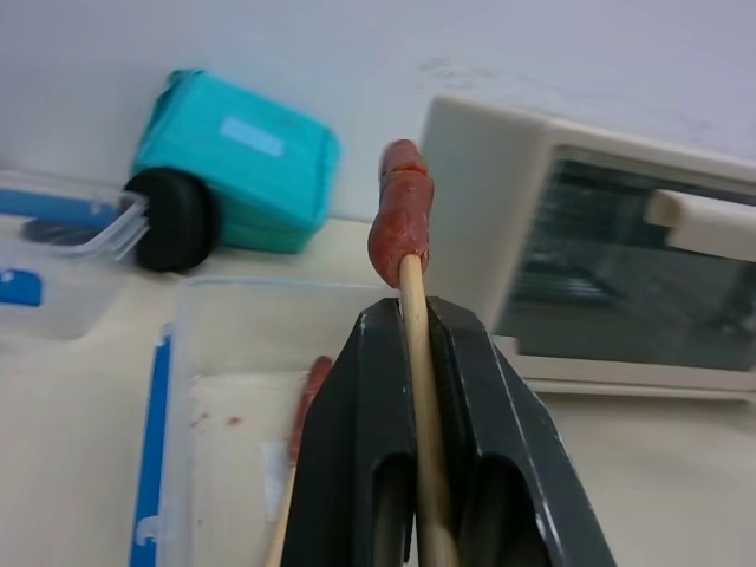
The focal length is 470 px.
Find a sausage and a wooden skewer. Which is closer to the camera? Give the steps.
Sausage: at (399, 225), depth ≈ 11.5 cm
Wooden skewer: at (437, 543), depth ≈ 6.0 cm
Comparison: 6.0 < 11.5
Closer to the camera: wooden skewer
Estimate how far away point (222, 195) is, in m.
0.441
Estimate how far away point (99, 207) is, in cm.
40.1
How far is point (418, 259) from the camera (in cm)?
11.1
